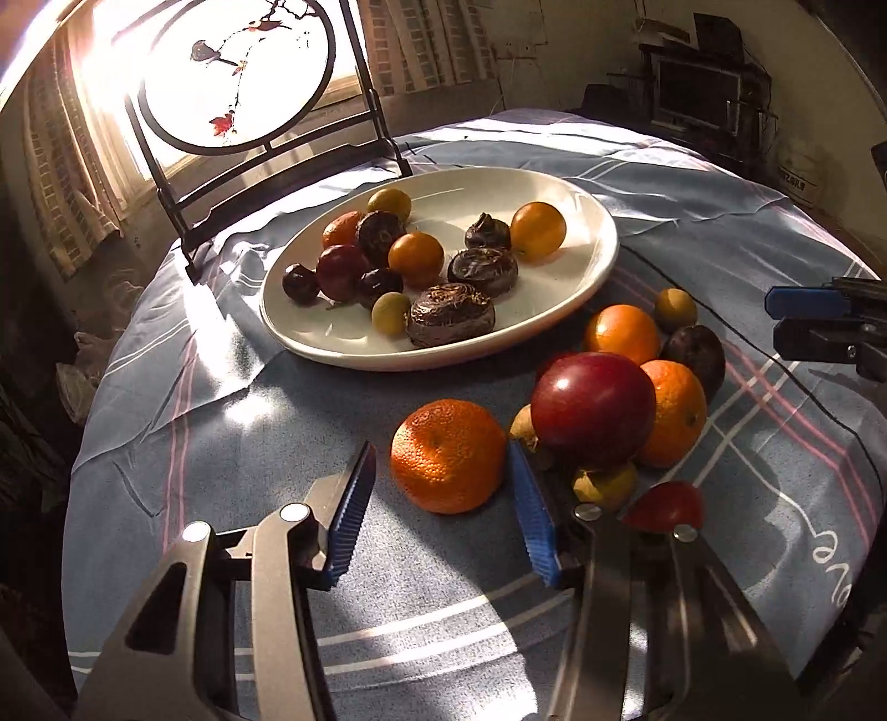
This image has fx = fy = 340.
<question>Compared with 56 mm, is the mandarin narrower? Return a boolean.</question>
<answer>true</answer>
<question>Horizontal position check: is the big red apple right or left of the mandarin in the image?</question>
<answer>right</answer>
